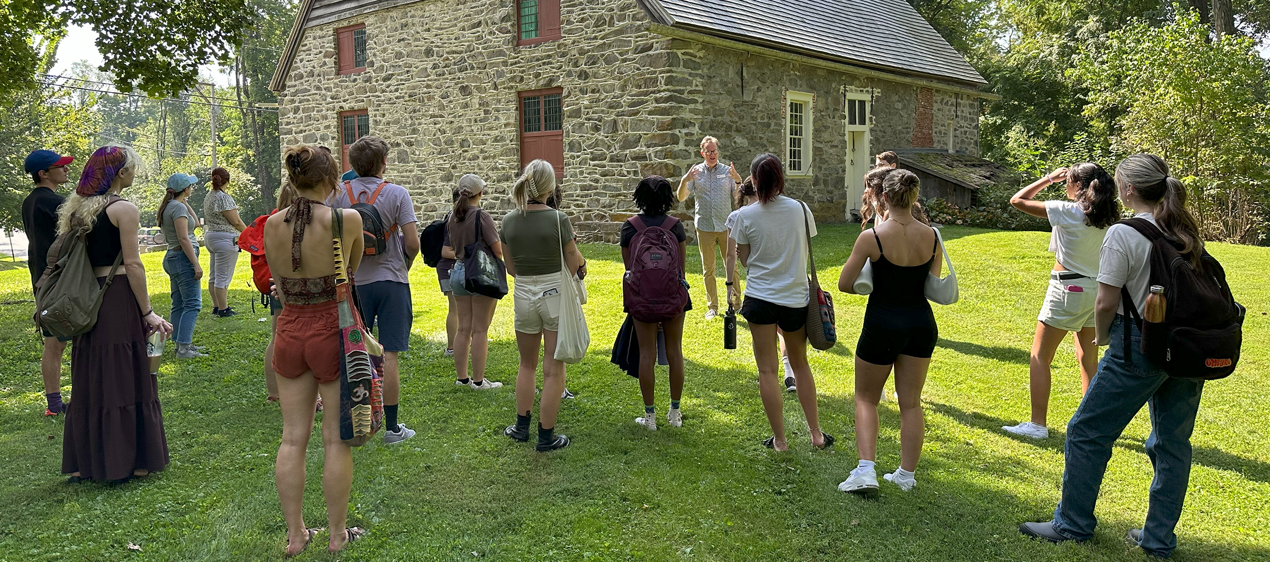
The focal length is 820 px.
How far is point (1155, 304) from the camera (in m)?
3.40
